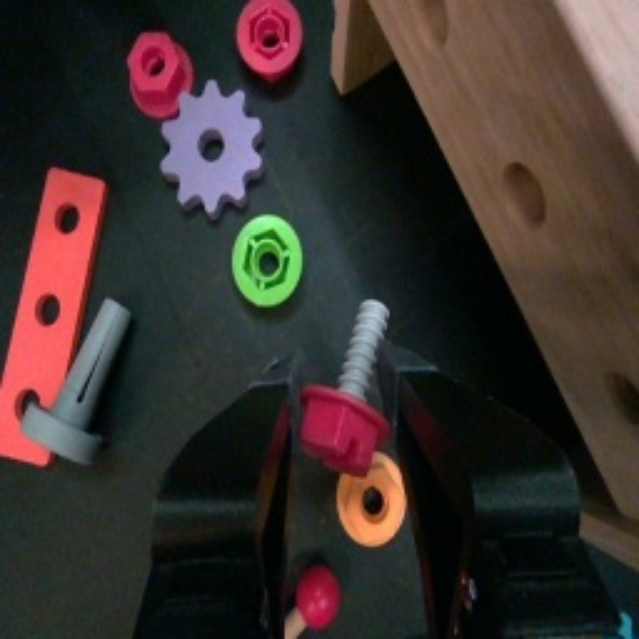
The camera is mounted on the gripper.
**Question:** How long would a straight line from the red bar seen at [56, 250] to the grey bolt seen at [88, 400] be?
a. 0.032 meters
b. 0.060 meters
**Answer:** b.

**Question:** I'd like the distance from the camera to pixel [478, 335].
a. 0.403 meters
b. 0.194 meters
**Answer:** b.

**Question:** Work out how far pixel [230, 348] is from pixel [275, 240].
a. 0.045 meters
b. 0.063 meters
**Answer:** a.

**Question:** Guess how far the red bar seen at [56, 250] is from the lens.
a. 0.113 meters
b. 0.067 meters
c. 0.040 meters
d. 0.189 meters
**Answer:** d.

